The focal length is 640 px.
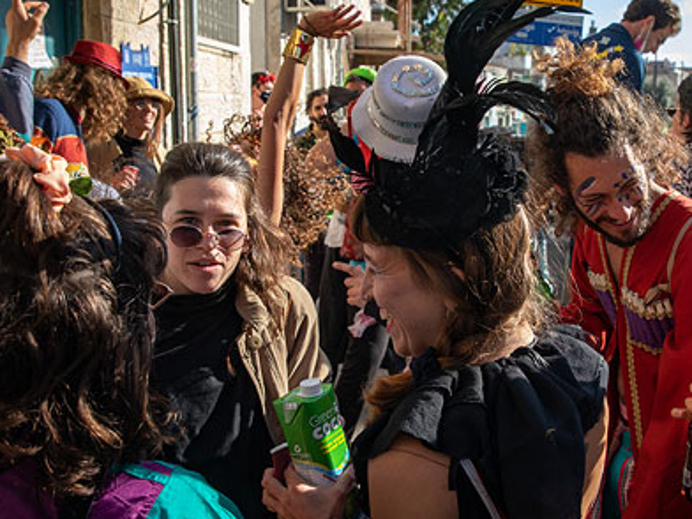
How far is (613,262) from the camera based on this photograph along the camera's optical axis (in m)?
2.27

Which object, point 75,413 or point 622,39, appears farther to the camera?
point 622,39

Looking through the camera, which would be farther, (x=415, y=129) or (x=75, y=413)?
(x=415, y=129)

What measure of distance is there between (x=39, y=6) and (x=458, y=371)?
129 inches

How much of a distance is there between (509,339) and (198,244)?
3.70ft

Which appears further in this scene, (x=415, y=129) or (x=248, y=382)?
(x=248, y=382)

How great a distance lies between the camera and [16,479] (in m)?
1.21

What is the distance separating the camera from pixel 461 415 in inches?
48.4

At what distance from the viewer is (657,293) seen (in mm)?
2015

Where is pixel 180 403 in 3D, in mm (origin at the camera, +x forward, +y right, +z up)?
(1895, -455, -403)

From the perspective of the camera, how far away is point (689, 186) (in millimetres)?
2988

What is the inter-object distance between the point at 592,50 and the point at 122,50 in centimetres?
442

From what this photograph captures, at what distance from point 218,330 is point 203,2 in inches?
240

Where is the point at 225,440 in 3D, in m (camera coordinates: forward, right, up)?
(1.94, -0.34, -0.52)

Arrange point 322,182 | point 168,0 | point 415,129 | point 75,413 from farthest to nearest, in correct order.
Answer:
1. point 168,0
2. point 322,182
3. point 415,129
4. point 75,413

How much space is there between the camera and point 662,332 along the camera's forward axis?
204cm

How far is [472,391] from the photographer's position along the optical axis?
128 cm

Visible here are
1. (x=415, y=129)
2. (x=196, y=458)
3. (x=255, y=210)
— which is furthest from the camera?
(x=255, y=210)

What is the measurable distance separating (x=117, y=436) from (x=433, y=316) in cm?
67

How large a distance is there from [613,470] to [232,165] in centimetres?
171

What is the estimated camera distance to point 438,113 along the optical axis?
4.47 ft

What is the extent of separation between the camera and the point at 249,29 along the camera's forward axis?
9468 mm

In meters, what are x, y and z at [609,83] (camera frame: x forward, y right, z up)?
(2.05, 0.88, 0.59)
